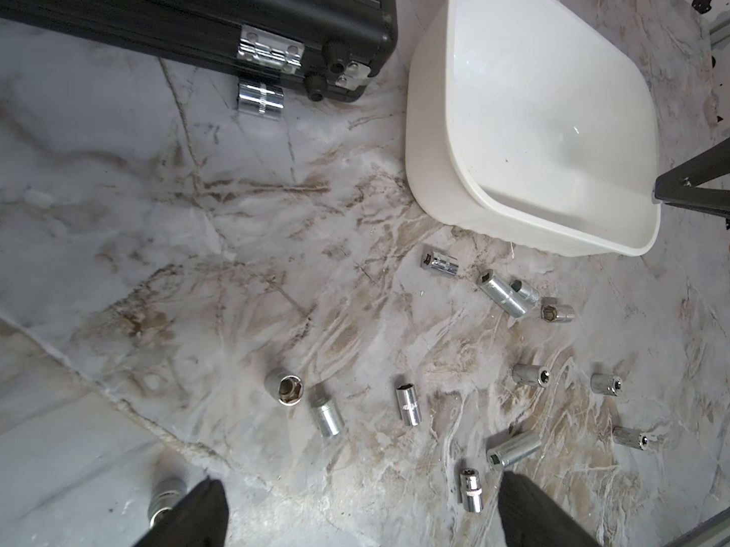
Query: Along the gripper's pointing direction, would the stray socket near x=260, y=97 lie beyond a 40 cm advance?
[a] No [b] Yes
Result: [a]
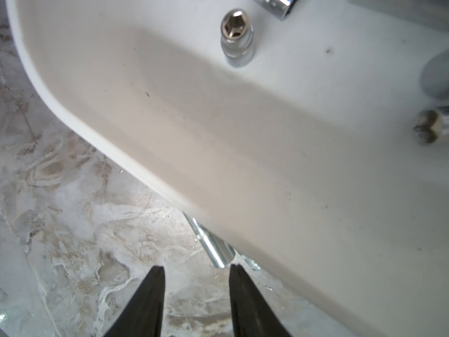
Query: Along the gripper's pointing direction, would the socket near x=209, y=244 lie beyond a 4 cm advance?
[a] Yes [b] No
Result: [b]
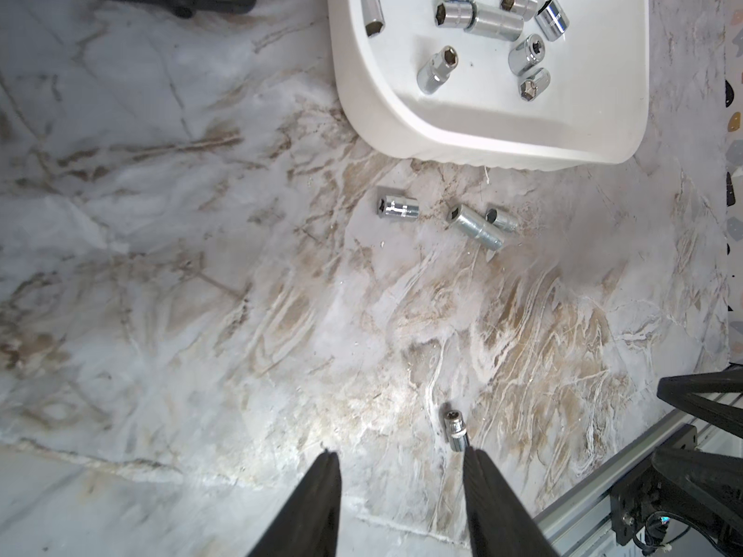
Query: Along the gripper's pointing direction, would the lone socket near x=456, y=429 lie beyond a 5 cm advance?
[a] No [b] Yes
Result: [b]
